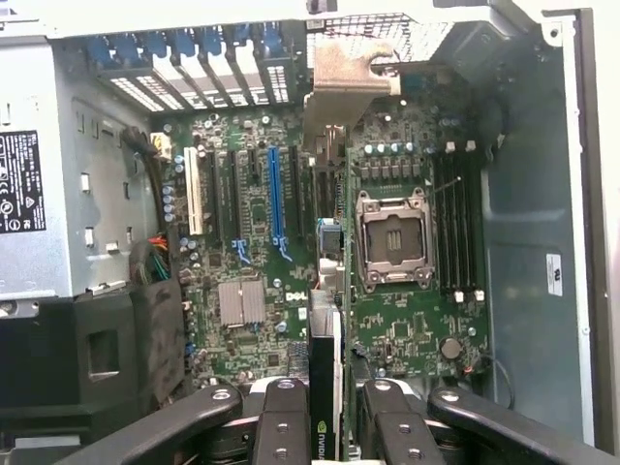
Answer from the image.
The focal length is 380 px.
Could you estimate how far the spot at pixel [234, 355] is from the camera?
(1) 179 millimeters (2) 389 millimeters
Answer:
(2)
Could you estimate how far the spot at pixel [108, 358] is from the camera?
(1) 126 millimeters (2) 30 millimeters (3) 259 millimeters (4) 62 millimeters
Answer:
(3)
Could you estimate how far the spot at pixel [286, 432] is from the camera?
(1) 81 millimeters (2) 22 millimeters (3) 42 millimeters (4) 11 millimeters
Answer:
(1)
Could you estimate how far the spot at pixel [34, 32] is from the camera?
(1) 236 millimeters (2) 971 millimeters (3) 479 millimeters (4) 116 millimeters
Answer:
(1)
